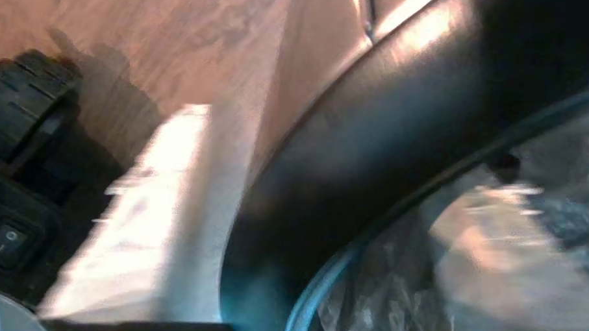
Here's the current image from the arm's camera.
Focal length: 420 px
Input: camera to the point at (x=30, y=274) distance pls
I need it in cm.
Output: 29 centimetres
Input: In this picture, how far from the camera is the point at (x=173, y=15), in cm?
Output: 38 centimetres
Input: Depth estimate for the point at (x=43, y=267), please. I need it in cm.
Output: 30 centimetres
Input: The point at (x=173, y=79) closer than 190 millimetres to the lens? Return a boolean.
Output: false
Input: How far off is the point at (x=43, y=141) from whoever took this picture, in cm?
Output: 38 centimetres
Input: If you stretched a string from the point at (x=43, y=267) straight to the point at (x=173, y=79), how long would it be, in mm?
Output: 210 millimetres
